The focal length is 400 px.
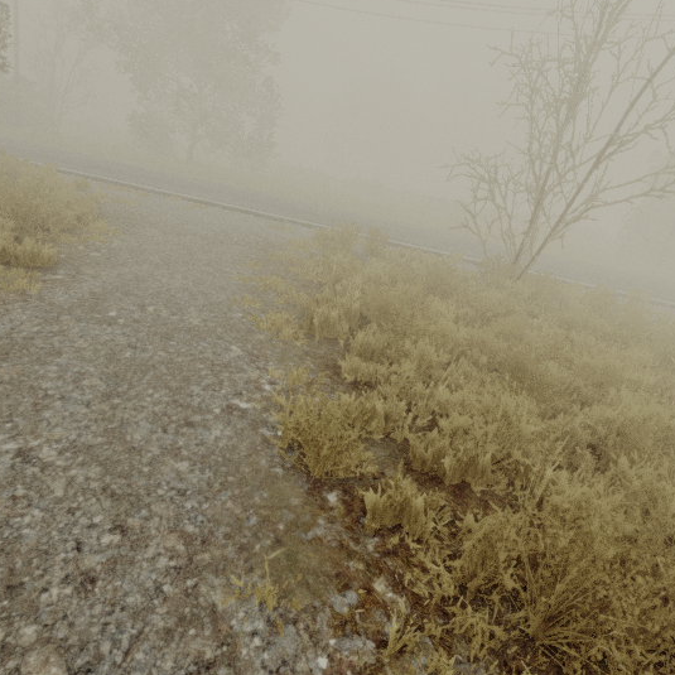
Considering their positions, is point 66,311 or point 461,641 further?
point 66,311

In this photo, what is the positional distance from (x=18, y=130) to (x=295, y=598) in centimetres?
3046

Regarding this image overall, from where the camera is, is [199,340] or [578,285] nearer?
[199,340]

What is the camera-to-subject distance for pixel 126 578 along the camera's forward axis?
6.75ft

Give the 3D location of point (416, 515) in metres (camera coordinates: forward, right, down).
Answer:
(2.61, 0.49, 1.11)

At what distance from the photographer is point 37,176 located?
367 inches

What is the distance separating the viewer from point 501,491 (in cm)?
320

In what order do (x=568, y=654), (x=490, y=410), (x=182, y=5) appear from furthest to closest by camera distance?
(x=182, y=5) > (x=490, y=410) > (x=568, y=654)

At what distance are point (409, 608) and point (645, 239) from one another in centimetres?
2788

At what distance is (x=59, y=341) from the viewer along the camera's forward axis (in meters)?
3.90

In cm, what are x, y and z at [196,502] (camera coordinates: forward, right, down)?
(255, -88, 102)

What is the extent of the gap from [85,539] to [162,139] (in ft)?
100

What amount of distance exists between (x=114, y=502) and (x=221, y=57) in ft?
82.5

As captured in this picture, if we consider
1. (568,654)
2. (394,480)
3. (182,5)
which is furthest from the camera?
(182,5)

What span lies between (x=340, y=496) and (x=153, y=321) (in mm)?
3163

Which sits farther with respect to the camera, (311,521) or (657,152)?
(657,152)

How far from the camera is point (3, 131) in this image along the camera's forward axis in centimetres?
2188

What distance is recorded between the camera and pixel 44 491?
94.2 inches

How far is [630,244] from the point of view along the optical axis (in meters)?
24.4

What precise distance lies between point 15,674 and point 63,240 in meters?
6.95
